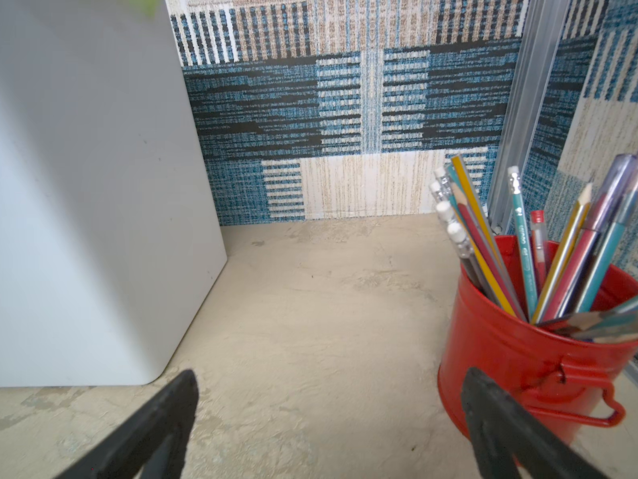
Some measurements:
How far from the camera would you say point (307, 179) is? 495 mm
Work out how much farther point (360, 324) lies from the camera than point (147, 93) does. 56 mm
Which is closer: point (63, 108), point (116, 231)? point (63, 108)
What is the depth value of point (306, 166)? 484 mm
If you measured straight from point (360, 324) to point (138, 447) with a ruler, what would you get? 248 mm
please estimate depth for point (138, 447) 71 mm
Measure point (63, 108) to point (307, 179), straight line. 354 mm
